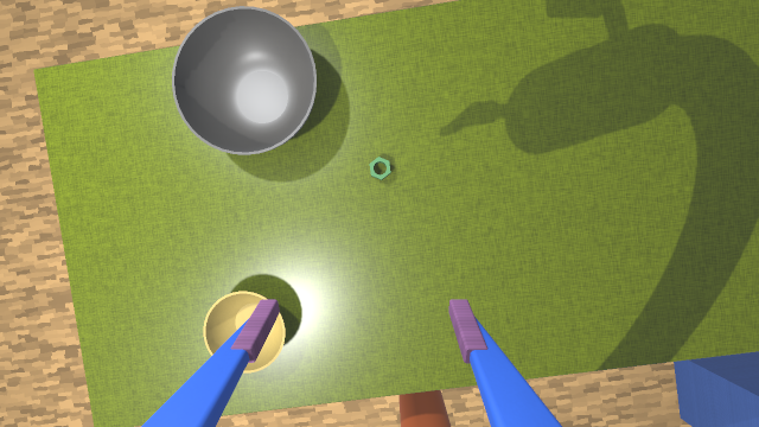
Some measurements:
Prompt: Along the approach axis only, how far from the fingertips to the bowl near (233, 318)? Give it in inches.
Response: Around 7.8 in forward.

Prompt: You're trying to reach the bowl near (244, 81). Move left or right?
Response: Left for the bowl near (244, 81).

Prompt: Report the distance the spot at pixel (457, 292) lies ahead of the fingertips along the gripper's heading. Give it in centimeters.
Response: I'd say 21.3 cm.

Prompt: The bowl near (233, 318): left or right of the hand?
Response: Should be left.

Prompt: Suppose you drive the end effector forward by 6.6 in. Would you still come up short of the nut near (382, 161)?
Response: yep

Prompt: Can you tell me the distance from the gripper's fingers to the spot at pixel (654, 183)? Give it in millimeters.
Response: Around 445 mm, I'd say.

